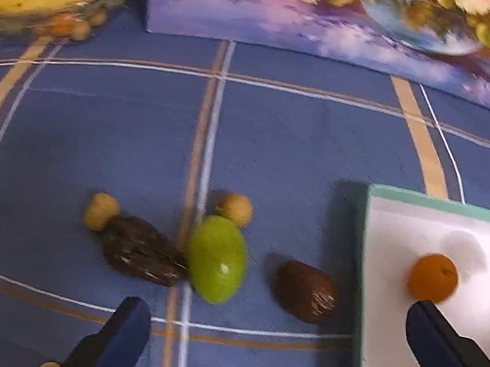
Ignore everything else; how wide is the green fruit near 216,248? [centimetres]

About 3.5cm

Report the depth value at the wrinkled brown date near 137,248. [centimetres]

About 18.6cm

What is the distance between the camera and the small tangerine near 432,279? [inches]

About 8.3in

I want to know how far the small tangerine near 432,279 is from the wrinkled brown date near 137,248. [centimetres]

About 19.4cm

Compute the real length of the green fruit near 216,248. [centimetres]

About 5.3cm

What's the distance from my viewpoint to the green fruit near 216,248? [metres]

About 0.189m

